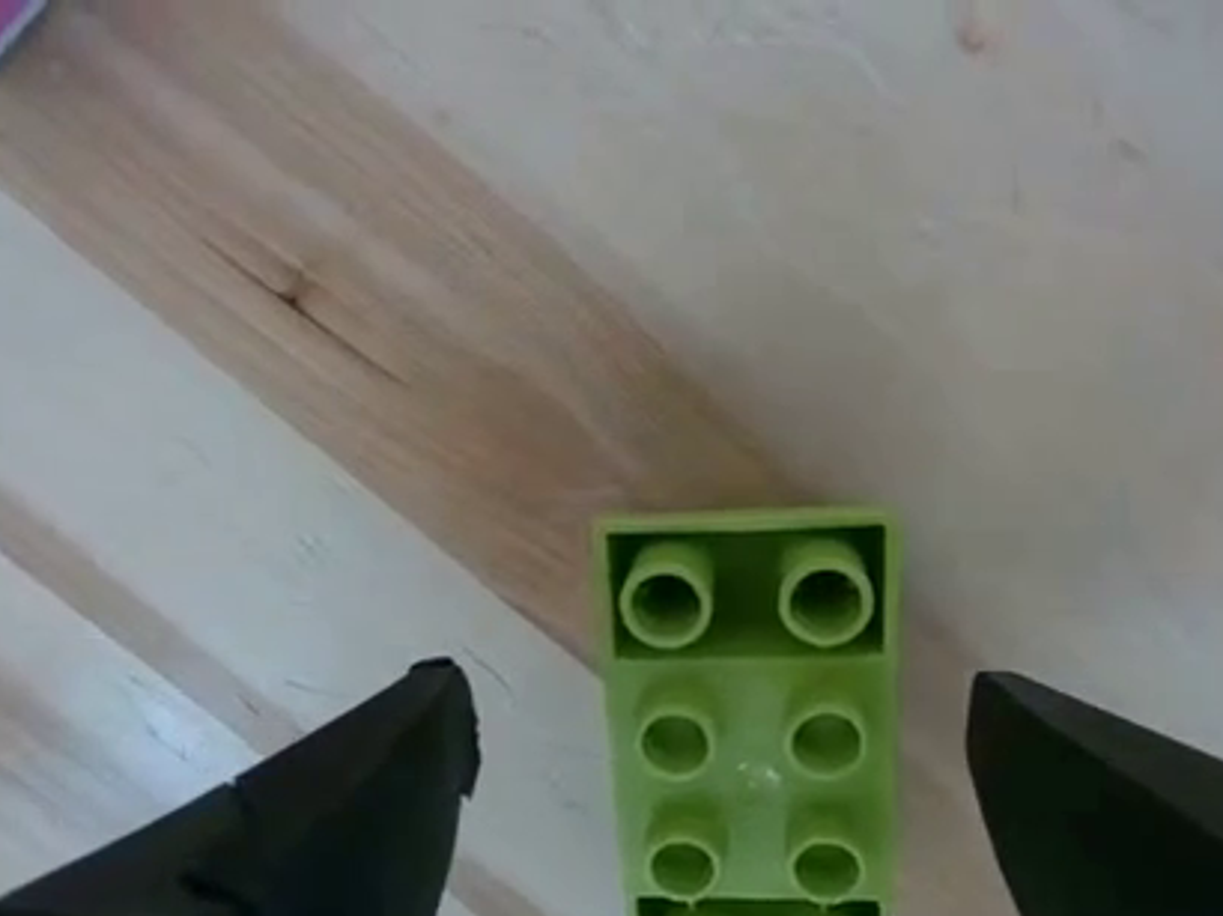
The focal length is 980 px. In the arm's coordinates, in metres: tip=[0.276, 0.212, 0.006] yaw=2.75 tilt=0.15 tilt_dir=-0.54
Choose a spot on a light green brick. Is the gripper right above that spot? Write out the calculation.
Light green brick: at (747, 759)
Going straight down, the gripper lands at: (723, 706)
Gap right in the image ≈ 0.003 m
Gap up in the image ≈ -0.005 m
Image right, in the arm's axes = (cos(yaw), sin(yaw)) = (cos(2.75), sin(2.75)) = (-0.924, 0.382)
Image up, in the arm's axes = (-sin(yaw), cos(yaw)) = (-0.382, -0.924)
Move = gap right × image right + gap up × image up = 0.003 × (-0.924, 0.382) + (-0.005) × (-0.382, -0.924) = (-0.001, 0.006) m
Target = tip + move = (0.276, 0.212) + (-0.001, 0.006) = (0.275, 0.218) m
Length of the move = √((-0.001)² + 0.006²) = 0.006 m
Lined up (within 0.02 m)? 0.006 < 0.02, so yes
